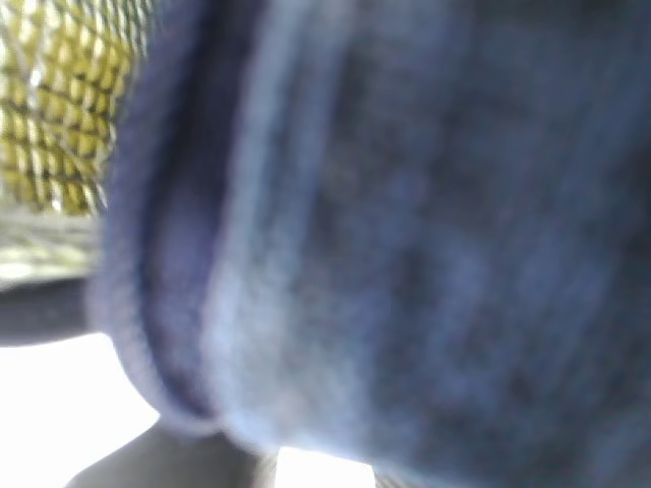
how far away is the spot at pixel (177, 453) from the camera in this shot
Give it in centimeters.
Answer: 6.3 cm
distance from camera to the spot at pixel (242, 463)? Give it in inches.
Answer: 2.7 in
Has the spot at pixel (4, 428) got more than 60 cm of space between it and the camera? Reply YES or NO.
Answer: NO
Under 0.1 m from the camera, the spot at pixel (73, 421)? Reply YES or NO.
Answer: NO
